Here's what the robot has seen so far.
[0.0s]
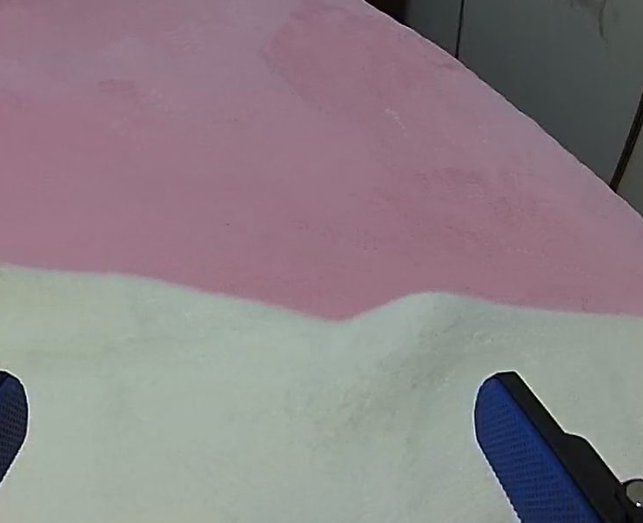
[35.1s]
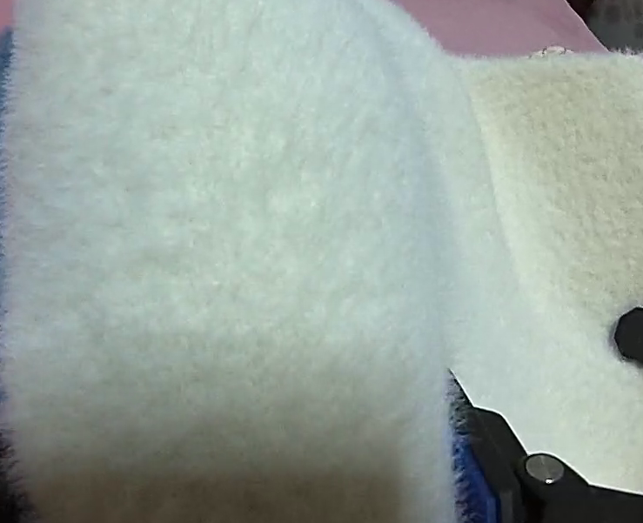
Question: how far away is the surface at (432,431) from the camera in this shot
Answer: approximately 92 mm

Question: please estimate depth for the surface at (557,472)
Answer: approximately 86 mm

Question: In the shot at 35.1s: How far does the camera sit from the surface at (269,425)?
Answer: approximately 79 mm

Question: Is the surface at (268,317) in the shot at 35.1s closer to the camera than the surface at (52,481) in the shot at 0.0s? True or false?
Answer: true

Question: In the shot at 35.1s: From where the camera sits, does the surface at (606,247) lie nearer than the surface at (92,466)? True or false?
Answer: false

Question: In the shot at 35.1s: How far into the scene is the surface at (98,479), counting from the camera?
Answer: approximately 73 mm

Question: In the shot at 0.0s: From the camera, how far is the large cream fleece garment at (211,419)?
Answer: approximately 288 mm

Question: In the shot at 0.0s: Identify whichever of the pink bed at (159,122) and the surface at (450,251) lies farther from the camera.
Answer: the pink bed at (159,122)

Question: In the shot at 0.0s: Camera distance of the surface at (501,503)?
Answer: approximately 256 mm

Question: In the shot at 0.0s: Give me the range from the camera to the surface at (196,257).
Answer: approximately 401 mm

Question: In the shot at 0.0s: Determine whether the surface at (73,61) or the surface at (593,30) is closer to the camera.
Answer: the surface at (73,61)

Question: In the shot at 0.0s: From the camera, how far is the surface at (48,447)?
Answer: approximately 274 mm

